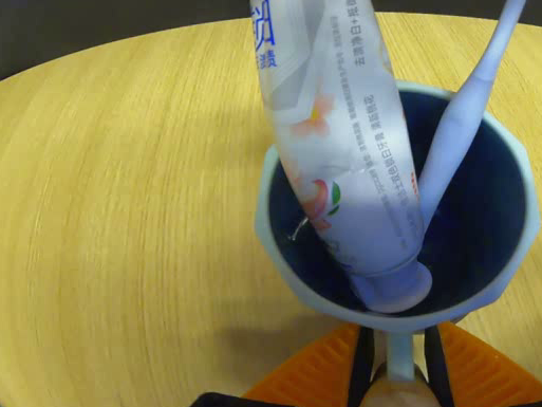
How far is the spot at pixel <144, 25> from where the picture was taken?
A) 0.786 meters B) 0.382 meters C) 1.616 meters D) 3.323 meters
B)
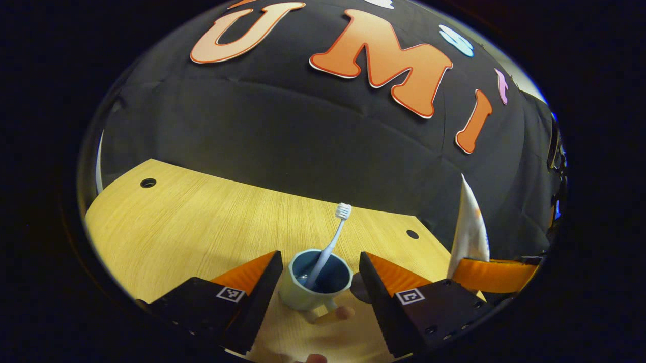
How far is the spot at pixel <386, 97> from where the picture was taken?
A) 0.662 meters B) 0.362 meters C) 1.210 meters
B)
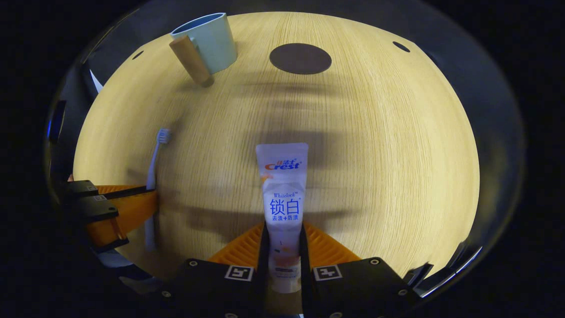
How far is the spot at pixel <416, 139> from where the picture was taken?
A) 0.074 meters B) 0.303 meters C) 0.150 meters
C)
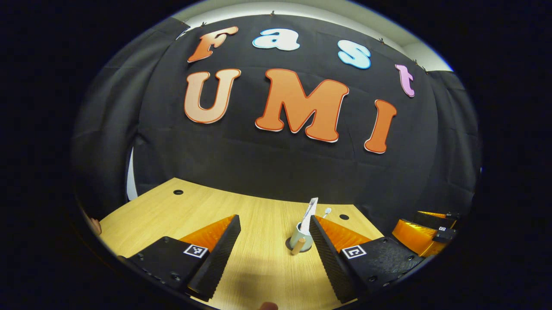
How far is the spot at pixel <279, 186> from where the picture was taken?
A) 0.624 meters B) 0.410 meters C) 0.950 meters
A)
